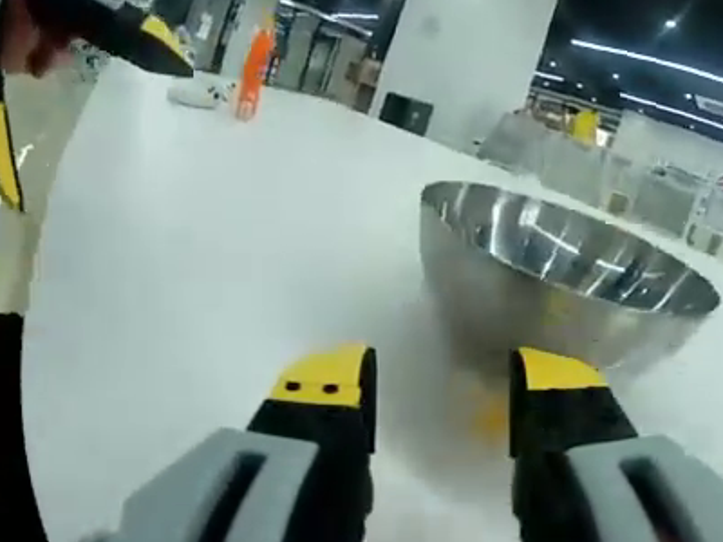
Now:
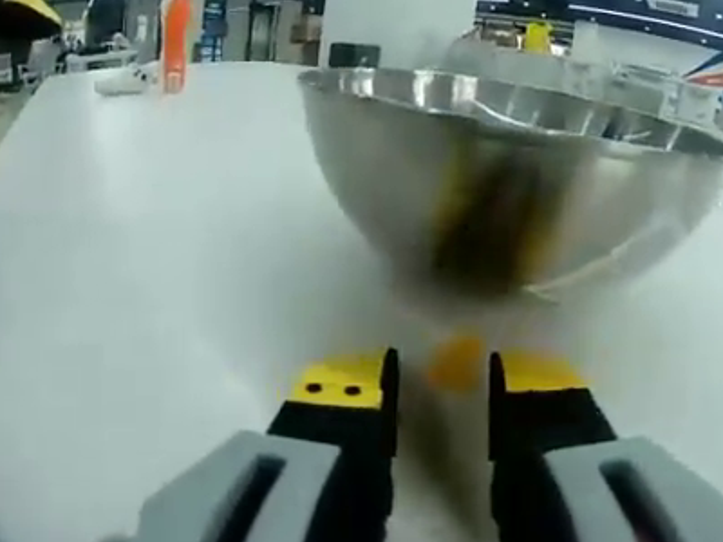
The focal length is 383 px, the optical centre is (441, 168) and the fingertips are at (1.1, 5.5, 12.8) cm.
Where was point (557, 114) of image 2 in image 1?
[597, 245]
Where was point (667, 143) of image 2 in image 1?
[665, 296]
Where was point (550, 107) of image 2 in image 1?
[593, 237]
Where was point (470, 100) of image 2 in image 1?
[532, 224]
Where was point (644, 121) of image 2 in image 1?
[663, 260]
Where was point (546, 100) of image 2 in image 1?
[592, 230]
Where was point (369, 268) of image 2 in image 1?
[430, 334]
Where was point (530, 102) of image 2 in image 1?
[579, 231]
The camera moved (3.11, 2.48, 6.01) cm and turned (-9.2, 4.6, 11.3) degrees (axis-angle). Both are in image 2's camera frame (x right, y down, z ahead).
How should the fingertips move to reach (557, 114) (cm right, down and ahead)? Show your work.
Match in image 1: (597, 245)
Lens distortion: too large to triangulate
Estimated depth ≈ 22.9 cm
Right of the camera ≈ 7.2 cm
Down from the camera ≈ -3.4 cm
From the fingertips = (right, down, depth) - fingertips = (7.2, -3.4, 22.9) - (1.1, 5.5, 12.8) = (6.1, -8.9, 10.1) cm
Between the fingers? no
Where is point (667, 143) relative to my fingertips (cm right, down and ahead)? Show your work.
Match in image 1: (665, 296)
Lens distortion: too large to triangulate
Estimated depth ≈ 17.1 cm
Right of the camera ≈ 11.5 cm
Down from the camera ≈ -1.3 cm
From the fingertips = (right, down, depth) - fingertips = (11.5, -1.3, 17.1) - (1.1, 5.5, 12.8) = (10.4, -6.8, 4.3) cm
Between the fingers? no
